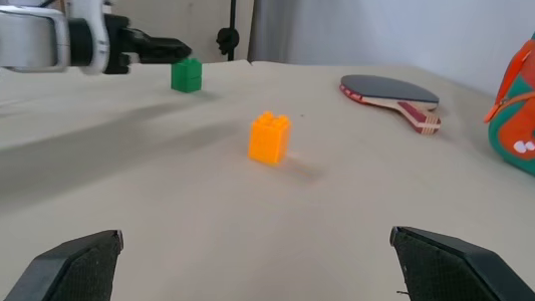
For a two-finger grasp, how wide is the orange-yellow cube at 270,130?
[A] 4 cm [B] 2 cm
A
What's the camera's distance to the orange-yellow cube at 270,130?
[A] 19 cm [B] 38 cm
B
